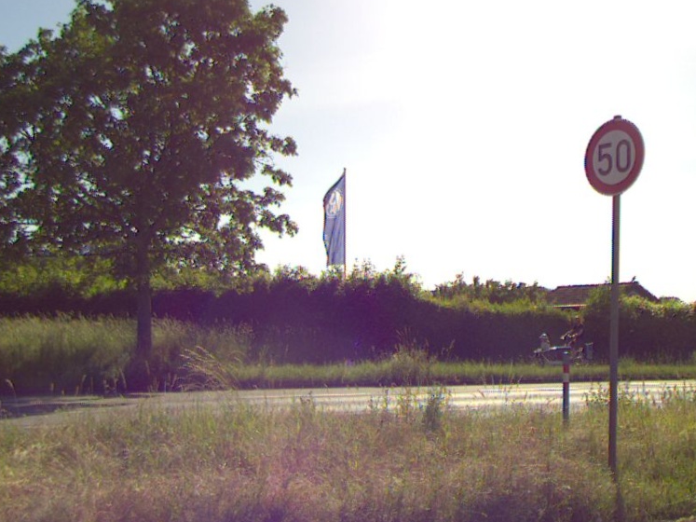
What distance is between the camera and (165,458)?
6107mm

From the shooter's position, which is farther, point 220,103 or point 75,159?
point 75,159

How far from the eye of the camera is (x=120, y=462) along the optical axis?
7.25 m

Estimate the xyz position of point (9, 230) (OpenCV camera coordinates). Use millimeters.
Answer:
(-10331, -870, 28356)

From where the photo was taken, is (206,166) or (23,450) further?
(206,166)

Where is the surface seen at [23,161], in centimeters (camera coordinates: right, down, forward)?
(-978, -285, 2811)

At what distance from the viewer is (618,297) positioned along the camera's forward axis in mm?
37788

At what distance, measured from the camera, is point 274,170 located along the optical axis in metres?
29.7

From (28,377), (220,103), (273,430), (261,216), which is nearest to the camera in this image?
(273,430)

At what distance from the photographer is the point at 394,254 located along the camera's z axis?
33.8 m

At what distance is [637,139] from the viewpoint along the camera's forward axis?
7.14m

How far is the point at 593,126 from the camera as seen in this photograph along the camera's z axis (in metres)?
7.58

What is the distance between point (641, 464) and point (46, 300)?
34.9m

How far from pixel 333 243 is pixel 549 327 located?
44.5 ft

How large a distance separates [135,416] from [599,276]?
109 feet

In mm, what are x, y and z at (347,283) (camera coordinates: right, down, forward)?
(-9, 819, 32933)

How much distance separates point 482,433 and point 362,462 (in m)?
1.52

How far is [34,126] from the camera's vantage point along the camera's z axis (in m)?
24.1

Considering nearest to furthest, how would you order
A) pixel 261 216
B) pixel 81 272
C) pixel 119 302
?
pixel 261 216 → pixel 81 272 → pixel 119 302

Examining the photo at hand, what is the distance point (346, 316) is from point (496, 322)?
5.95 metres

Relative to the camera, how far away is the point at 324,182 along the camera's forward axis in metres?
41.9

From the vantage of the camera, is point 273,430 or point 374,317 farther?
point 374,317

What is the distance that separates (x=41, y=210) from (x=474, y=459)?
74.6 ft
